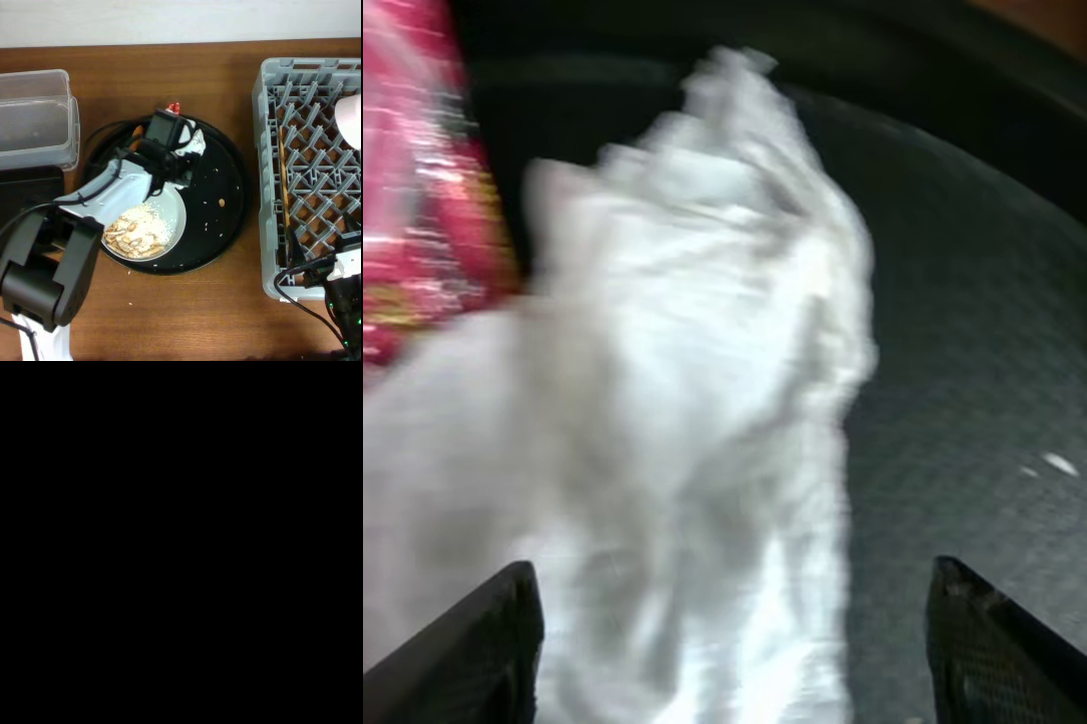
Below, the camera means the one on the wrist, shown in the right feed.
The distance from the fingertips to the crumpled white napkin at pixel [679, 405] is 3 centimetres.
